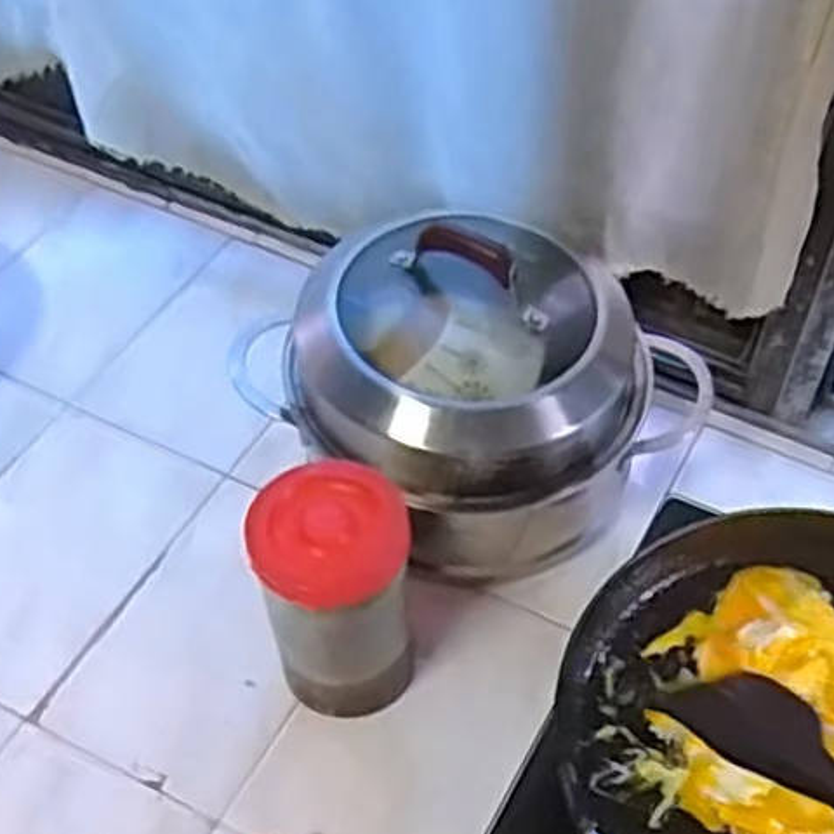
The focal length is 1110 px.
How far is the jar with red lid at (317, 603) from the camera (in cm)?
66.5
